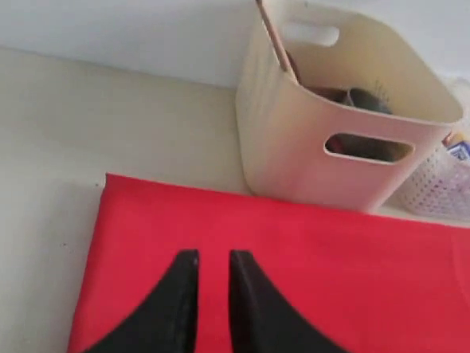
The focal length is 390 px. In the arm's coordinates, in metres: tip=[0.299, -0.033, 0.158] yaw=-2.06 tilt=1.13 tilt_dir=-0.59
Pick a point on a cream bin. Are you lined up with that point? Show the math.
Cream bin: at (319, 135)
Going straight down, the gripper lands: below the image
Gap right in the image ≈ 0.107 m
Gap up in the image ≈ 0.191 m
Image right, in the arm's axes = (cos(yaw), sin(yaw)) = (cos(-2.06), sin(-2.06)) = (-0.470, -0.883)
Image up, in the arm's axes = (-sin(yaw), cos(yaw)) = (0.883, -0.470)
Move = gap right × image right + gap up × image up = 0.107 × (-0.470, -0.883) + 0.191 × (0.883, -0.470) = (0.118, -0.184) m
New position = tip + move = (0.299, -0.033) + (0.118, -0.184) = (0.417, -0.217) m
Length of the move = √(0.118² + (-0.184)²) = 0.219 m
Lined up (within 0.02 m)? 0.219 ≥ 0.02, so no
